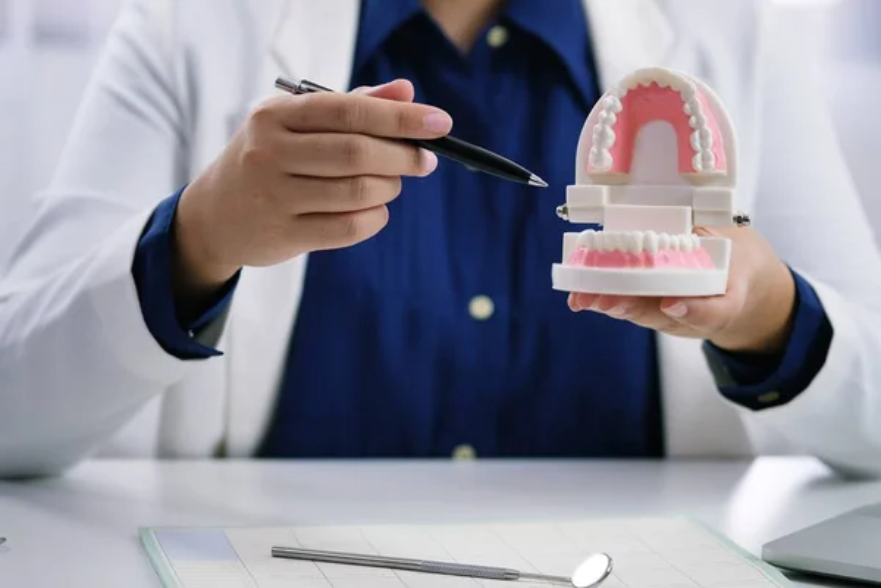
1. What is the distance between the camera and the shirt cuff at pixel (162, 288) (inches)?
40.9 inches
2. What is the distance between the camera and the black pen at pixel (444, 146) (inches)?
36.5 inches
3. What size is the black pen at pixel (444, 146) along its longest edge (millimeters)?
134 millimeters
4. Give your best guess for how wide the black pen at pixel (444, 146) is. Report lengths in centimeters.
0.9 centimeters
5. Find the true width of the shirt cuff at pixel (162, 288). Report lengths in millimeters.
54 millimeters
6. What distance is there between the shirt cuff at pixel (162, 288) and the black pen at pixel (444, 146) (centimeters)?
19.6 centimeters
